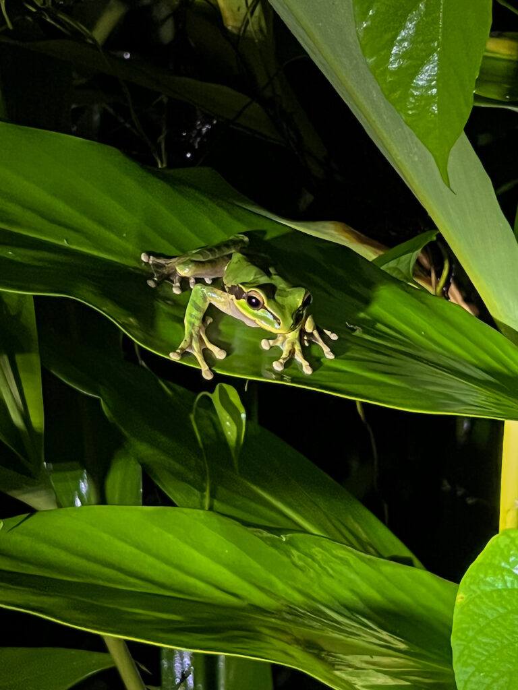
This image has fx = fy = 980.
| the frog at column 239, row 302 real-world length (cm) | 5.6 |
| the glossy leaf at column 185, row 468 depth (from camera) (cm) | 28.5 |
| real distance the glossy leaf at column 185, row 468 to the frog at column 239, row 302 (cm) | 5.2 |
